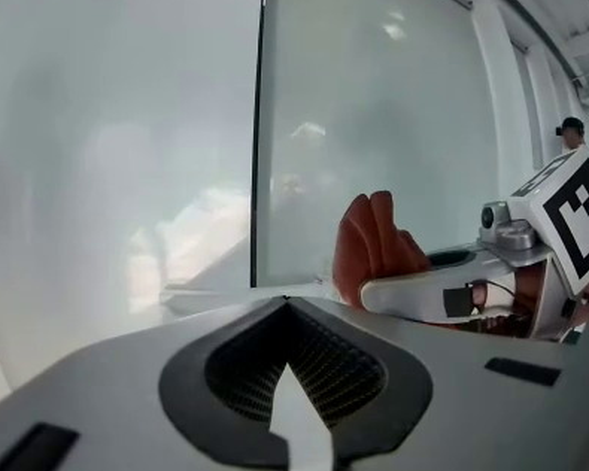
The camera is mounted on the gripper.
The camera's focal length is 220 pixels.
the surface at <130, 155> to the surface at <143, 298> straight line: 400 mm
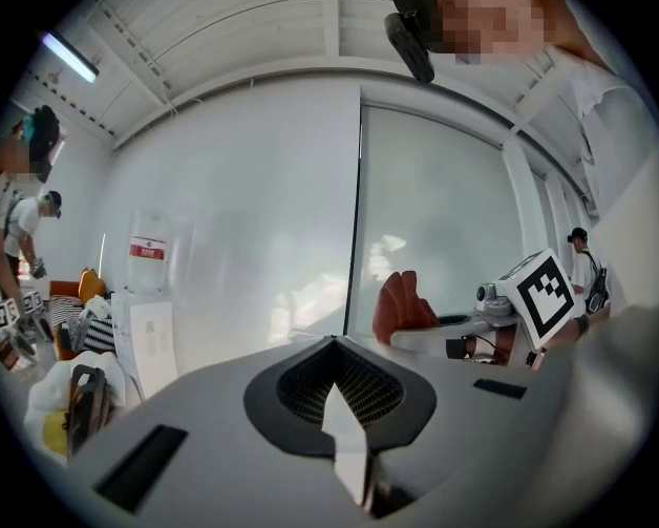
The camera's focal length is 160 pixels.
the cloth at <402, 304> to the surface at <322, 288> straight line: 563 mm
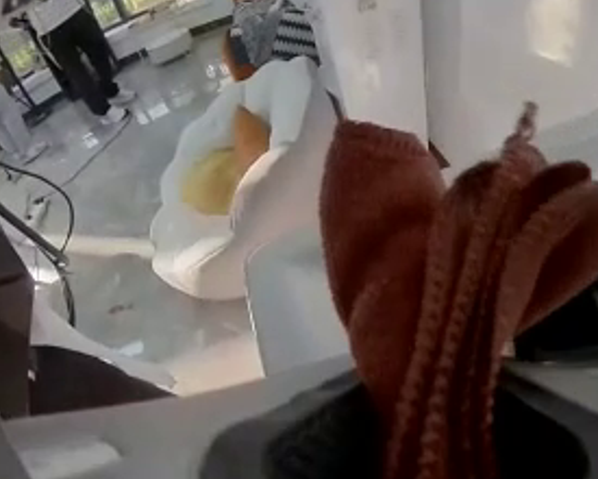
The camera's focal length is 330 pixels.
the surface at <557, 107> to the cloth at <451, 277> straight line: 606 mm
